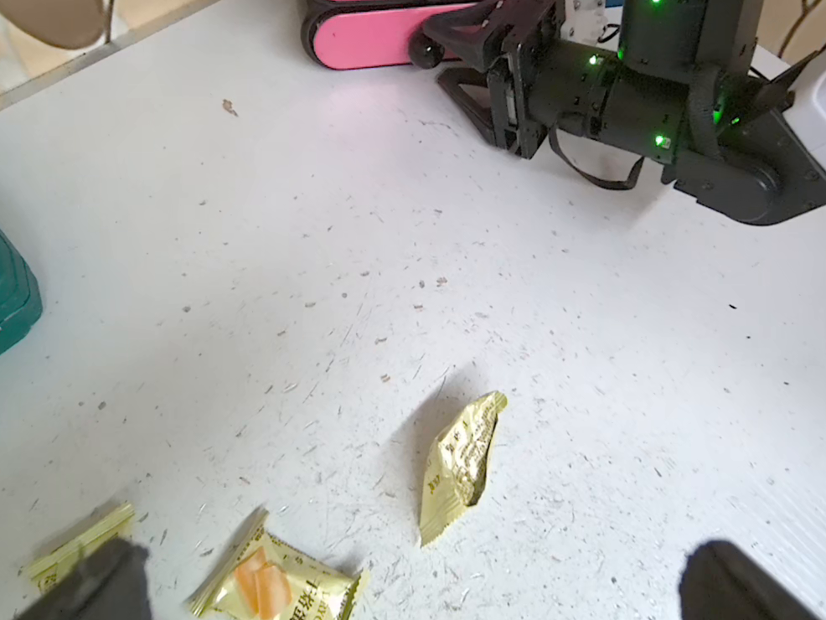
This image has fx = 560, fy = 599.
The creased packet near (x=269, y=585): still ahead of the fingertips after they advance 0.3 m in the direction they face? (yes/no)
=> No
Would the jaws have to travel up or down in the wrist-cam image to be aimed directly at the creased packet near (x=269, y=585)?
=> down
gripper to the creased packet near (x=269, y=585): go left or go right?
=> left
